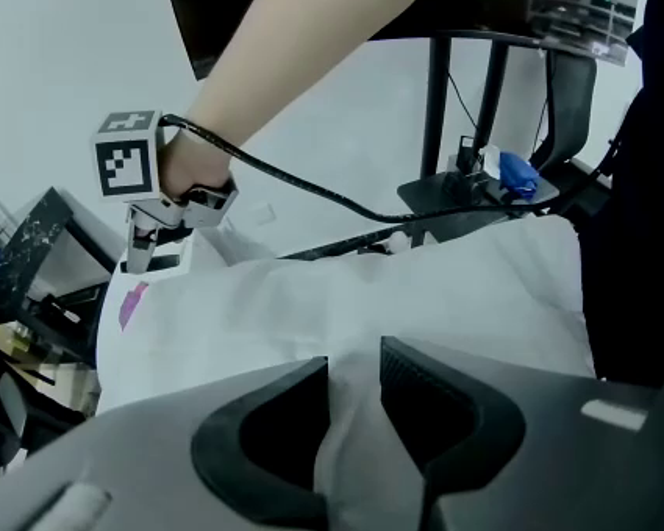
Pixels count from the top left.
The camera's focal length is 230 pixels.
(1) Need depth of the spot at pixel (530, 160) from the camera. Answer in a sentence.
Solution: In camera coordinates, the spot at pixel (530, 160) has a depth of 80.2 centimeters.
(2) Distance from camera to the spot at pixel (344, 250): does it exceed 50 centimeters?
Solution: yes
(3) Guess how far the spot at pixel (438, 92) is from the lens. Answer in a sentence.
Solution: The spot at pixel (438, 92) lies at roughly 42.4 centimeters from the camera.
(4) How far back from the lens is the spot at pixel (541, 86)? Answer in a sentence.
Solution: The camera sees the spot at pixel (541, 86) at a depth of 65.6 centimeters.
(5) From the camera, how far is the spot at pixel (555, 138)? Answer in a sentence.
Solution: Along the camera's viewing axis, the spot at pixel (555, 138) is 61.4 centimeters out.
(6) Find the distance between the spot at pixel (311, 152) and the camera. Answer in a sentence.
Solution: Measured from the camera, the spot at pixel (311, 152) is 77.8 centimeters away.
